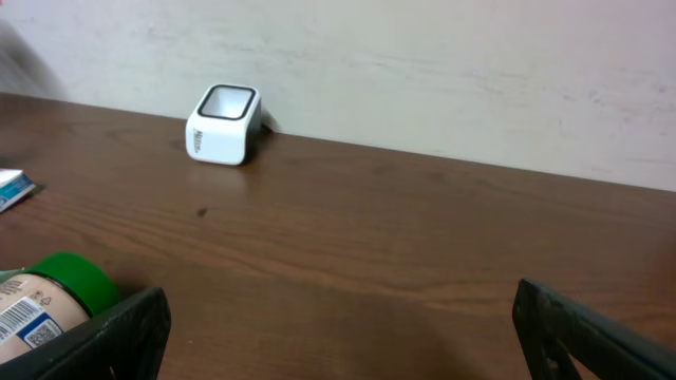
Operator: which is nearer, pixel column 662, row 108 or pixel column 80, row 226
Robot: pixel column 80, row 226
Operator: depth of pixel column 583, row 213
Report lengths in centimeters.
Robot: 48.2
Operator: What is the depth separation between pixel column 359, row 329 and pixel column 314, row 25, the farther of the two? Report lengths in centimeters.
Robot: 25.5
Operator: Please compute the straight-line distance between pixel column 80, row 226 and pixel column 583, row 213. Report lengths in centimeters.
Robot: 63.4
